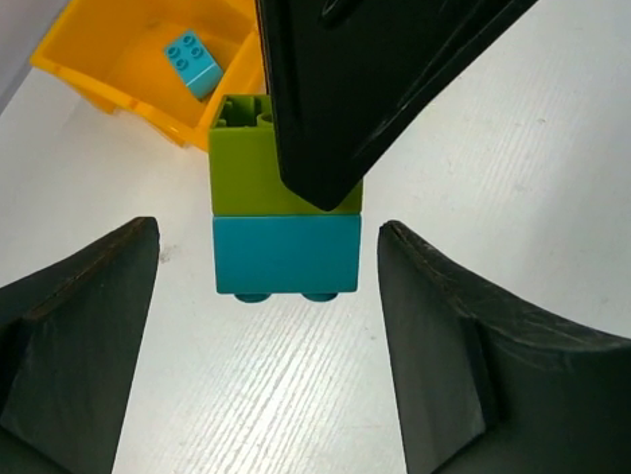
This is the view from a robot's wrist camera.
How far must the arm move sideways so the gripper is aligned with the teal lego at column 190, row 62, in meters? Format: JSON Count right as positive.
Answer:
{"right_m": -0.072}
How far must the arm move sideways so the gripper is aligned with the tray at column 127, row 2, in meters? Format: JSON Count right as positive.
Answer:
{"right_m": -0.141}
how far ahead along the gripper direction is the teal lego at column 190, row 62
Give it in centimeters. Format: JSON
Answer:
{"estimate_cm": 26.4}
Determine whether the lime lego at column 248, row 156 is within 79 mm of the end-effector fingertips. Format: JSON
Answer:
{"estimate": true}
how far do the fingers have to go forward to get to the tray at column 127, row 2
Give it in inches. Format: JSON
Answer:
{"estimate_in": 13.7}
